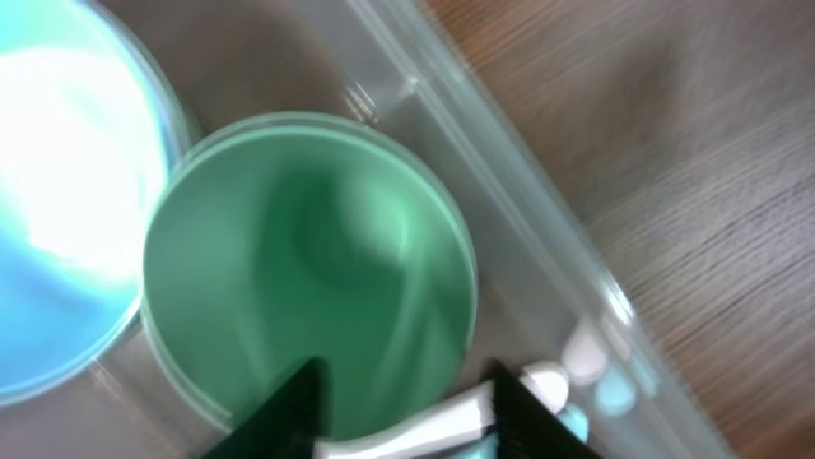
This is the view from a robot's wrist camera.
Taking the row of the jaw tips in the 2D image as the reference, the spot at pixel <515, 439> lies below it.
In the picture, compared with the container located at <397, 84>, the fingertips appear lower.
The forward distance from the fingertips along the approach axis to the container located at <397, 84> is 0.109 m.
